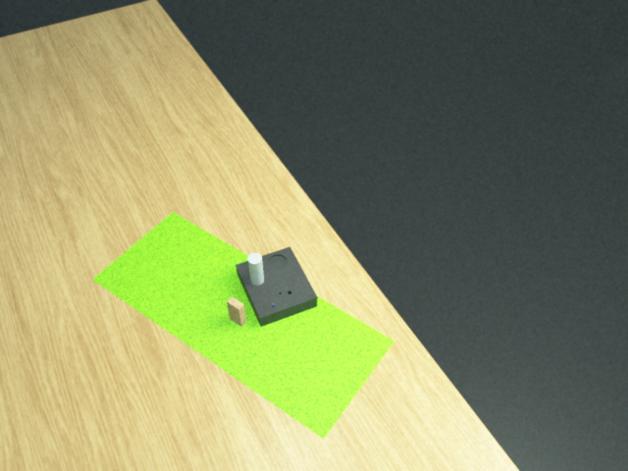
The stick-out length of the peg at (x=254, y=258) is 6 centimeters.
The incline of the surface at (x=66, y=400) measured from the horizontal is 0°.
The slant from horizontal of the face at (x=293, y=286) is 1°.
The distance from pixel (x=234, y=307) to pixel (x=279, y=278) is 11 centimeters.
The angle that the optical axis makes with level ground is 49°.
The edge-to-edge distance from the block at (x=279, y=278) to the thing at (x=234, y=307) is 2 centimeters.
